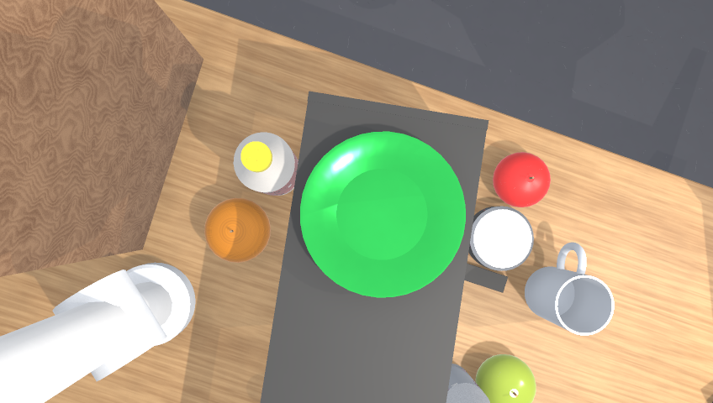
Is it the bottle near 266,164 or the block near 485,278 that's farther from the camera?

The block

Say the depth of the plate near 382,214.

22.4 in

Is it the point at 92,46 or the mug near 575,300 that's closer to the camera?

The point at 92,46

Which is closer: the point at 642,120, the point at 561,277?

The point at 561,277

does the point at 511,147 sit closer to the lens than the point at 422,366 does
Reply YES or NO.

NO

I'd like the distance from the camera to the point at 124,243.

26.3 in

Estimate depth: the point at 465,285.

29.9 in

